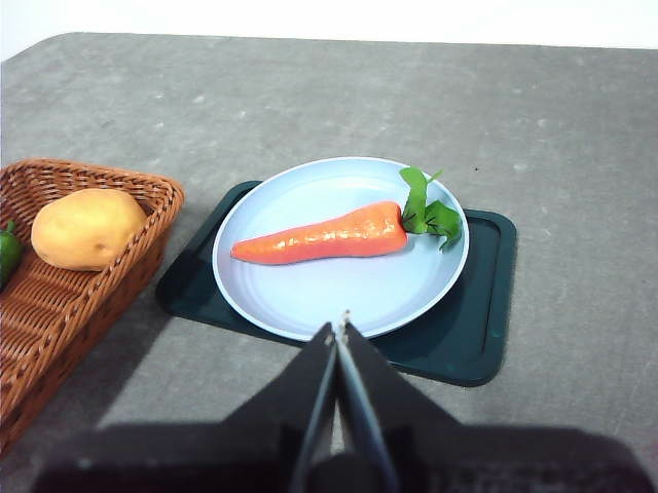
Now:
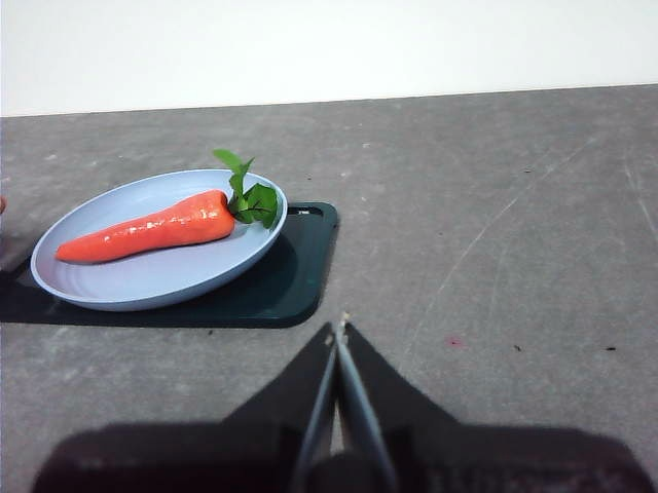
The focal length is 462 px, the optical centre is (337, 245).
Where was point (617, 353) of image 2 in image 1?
out of view
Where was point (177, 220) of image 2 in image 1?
[352, 234]
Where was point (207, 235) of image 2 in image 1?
[380, 251]
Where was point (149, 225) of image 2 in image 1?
[325, 236]
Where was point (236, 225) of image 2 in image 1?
[407, 238]
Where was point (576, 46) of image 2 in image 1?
out of view
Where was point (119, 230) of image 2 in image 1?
[295, 237]
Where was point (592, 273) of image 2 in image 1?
out of view
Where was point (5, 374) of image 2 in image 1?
[199, 385]
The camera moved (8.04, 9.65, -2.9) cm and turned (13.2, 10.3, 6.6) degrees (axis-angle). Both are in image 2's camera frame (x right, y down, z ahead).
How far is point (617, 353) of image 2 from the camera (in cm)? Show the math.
In image 1: out of view, so can't triangulate
Depth by eye ≈ 27.1 cm
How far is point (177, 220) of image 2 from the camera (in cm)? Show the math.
In image 1: (352, 234)
Lens distortion: small
Without the rotation = (352, 234) rotated by (-13.2, -10.3, -6.6) degrees = (273, 346)
Parallax in y = 346 - 220 = 126 px
Pixels from centre = 346 - 245 = 101 px
Depth = (focal length · move down - pixels from centre · move ahead) / parallax = (462 · 9.65 - 101 · (-2.9)) / 126 = (4458.3 - (-292.9)) / 126 = 4751.2 / 126 = 37.7 cm
